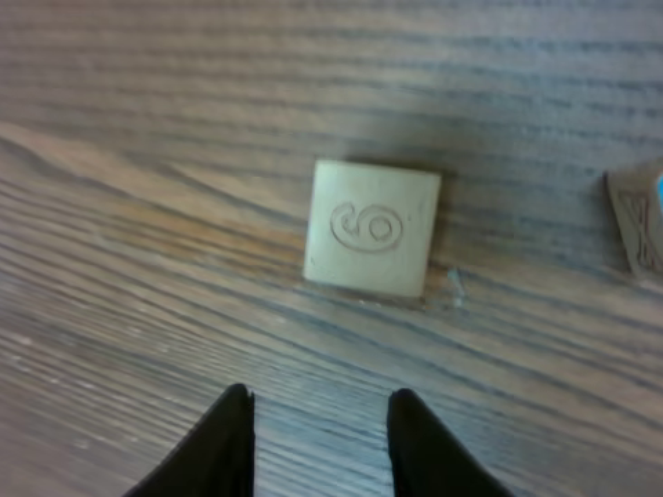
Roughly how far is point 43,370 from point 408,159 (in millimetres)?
167

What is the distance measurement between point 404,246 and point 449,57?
59mm

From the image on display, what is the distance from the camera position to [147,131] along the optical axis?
0.154m

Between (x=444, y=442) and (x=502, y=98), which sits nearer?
(x=444, y=442)

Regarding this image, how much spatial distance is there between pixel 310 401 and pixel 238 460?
0.080 m

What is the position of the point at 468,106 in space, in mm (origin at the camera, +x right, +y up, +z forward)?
(39, 40, 127)

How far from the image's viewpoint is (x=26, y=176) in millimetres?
169

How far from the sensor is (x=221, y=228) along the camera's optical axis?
0.152 meters

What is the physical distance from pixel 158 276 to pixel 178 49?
78 mm

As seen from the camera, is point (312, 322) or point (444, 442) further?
point (312, 322)

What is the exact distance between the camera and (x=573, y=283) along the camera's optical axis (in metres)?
0.128

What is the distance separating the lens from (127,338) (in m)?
0.169

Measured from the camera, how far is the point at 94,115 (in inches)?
6.21

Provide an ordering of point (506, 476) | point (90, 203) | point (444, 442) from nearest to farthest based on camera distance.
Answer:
point (444, 442)
point (506, 476)
point (90, 203)

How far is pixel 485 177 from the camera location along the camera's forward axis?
12.9 cm

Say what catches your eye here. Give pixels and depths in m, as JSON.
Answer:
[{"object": "pale cube", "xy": [372, 228], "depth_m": 0.110}]

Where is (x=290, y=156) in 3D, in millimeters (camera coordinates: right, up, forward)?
(-13, 29, 142)

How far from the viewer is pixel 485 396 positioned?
139mm
